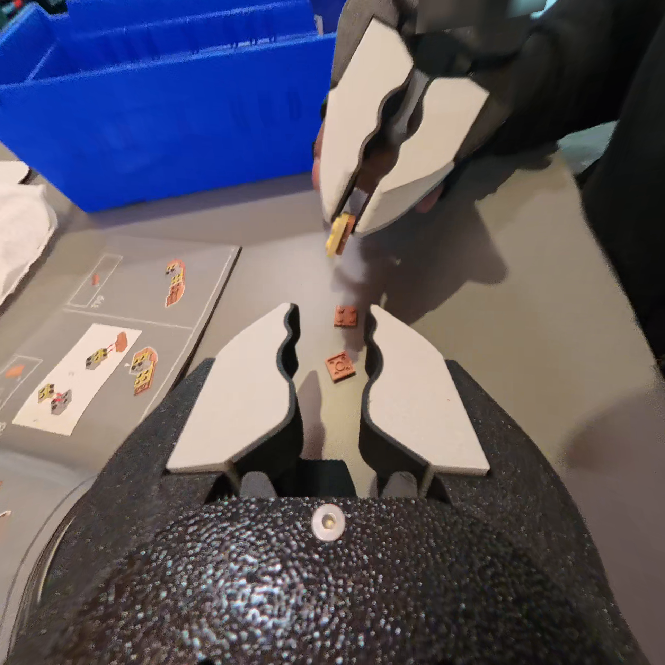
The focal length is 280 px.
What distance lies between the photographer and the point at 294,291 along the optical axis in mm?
220

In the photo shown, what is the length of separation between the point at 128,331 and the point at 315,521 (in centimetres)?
21.9

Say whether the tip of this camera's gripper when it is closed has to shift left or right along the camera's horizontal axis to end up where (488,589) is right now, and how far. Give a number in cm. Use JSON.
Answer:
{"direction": "right", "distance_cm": 2.4}

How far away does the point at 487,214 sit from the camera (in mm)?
248

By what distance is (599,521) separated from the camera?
140mm

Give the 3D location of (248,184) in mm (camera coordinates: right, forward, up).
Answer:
(-88, 290, 154)

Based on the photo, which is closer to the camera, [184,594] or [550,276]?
[184,594]

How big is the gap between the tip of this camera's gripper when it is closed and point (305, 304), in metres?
0.07

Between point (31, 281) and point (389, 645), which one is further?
point (31, 281)

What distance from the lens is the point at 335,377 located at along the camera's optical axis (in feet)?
0.59

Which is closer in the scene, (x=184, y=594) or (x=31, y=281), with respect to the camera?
(x=184, y=594)

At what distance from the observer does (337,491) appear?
0.15 m

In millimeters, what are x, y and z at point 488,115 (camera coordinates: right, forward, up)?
(74, 133, 103)

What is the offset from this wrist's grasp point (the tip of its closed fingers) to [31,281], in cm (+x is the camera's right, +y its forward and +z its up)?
(-25.9, 9.9, 3.3)

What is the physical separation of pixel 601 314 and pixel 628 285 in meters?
0.03

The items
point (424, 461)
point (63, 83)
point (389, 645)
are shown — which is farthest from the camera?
point (63, 83)

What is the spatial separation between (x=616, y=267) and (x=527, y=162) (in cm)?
14.0

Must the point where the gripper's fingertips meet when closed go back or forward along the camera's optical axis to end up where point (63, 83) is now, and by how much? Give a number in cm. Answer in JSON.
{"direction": "forward", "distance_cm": 4.7}

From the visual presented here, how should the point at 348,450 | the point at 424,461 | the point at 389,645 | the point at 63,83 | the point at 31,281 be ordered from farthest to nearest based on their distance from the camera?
the point at 31,281 → the point at 63,83 → the point at 348,450 → the point at 424,461 → the point at 389,645

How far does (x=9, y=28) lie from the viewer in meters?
0.25

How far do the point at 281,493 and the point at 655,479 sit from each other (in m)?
0.20

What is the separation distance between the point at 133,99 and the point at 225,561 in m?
0.29

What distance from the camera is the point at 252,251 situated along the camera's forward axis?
24.3 centimetres

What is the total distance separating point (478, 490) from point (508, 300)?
0.19 metres

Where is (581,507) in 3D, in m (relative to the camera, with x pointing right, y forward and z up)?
(0.128, 0.143, -0.090)

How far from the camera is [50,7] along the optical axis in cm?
145.3

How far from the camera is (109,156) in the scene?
23.8cm
